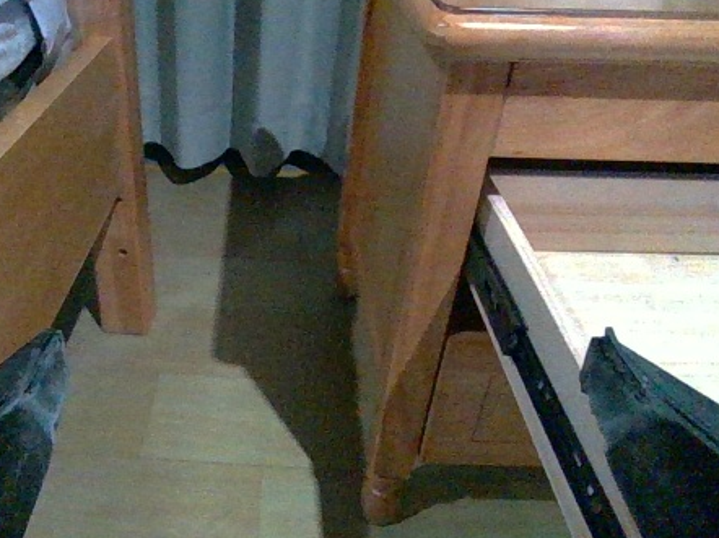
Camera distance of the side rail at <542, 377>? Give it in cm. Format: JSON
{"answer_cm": 32.5}
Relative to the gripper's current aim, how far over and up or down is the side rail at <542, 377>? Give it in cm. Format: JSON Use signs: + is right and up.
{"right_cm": 13.1, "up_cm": -16.1}
